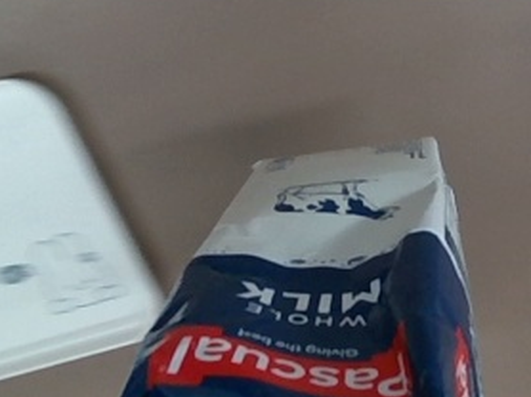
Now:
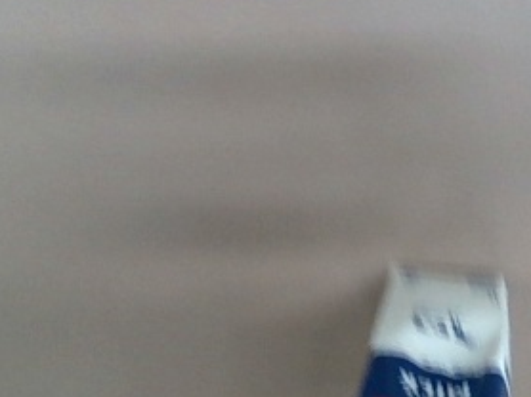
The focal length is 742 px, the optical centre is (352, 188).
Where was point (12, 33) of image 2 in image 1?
out of view
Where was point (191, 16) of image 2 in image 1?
out of view
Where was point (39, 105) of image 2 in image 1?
[257, 9]
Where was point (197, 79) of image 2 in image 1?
out of view
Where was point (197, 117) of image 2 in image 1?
out of view
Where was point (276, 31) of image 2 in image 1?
out of view
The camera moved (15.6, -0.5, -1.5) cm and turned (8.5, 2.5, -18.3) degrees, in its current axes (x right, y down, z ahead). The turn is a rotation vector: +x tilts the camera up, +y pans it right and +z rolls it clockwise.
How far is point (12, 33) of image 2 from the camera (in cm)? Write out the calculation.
Match in image 1: out of view, so can't triangulate
Estimated depth ~ 48.1 cm
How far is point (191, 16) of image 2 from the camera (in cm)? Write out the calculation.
Match in image 1: out of view, so can't triangulate
Estimated depth ~ 46.5 cm
